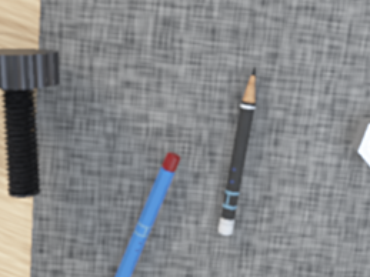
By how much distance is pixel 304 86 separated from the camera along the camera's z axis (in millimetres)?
306

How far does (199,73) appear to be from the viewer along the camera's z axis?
0.304 meters

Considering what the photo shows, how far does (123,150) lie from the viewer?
31.3 centimetres

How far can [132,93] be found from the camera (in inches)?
12.06

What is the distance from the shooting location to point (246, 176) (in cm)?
31.6

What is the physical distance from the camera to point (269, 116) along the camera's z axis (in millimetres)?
309

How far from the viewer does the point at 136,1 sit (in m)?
0.296
